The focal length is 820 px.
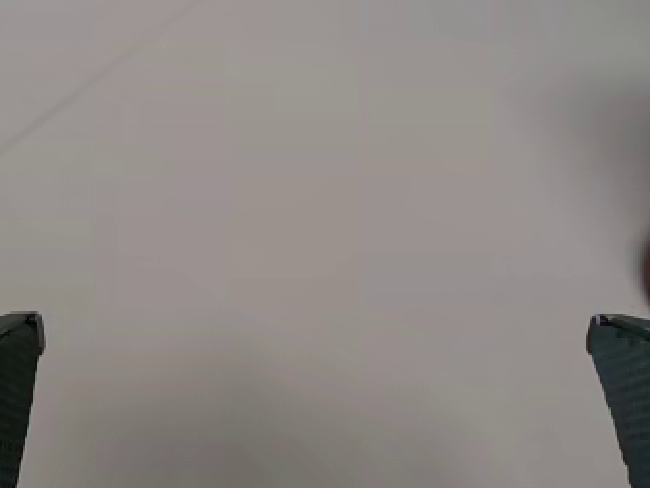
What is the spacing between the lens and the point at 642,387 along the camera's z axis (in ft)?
0.32

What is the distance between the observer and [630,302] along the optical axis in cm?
30.6

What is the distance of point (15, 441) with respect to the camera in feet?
0.29

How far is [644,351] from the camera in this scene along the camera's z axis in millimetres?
96

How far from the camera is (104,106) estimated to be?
1.219 ft
